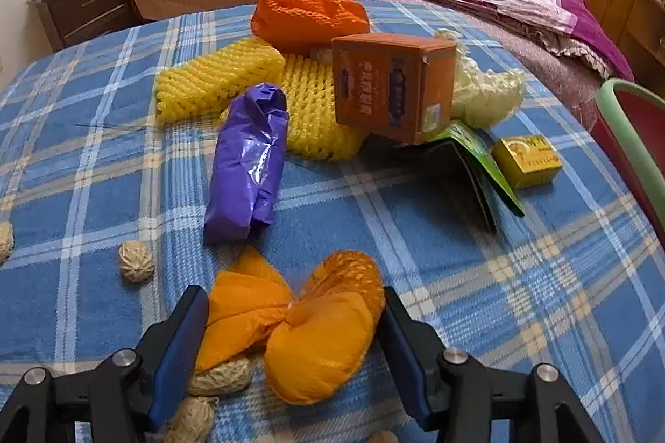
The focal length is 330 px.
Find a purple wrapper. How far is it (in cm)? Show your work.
Location: (252, 138)
Edge pixels: (213, 160), (282, 170)
Size in pixels = √((282 - 213)² + (170 - 160)²) = 70 px
True size ≈ 3.1 cm
Distance from the camera = focal length · true size / size in pixels = 330 · 3.1 / 70 = 14.6 cm
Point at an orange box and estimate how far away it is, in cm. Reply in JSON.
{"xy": [393, 80], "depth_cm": 13.0}
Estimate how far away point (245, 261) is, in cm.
13.0
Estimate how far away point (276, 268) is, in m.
0.136
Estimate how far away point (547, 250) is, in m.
0.135
